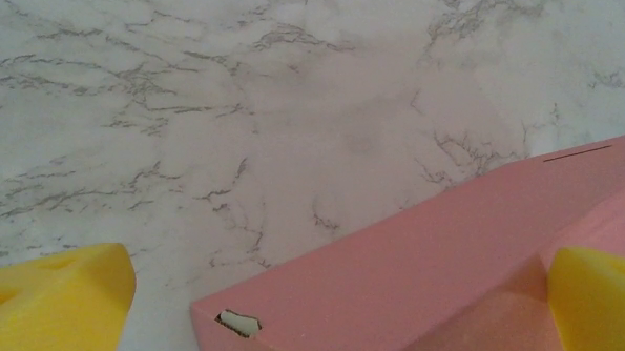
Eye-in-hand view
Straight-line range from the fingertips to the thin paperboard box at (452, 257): 3.9 cm.
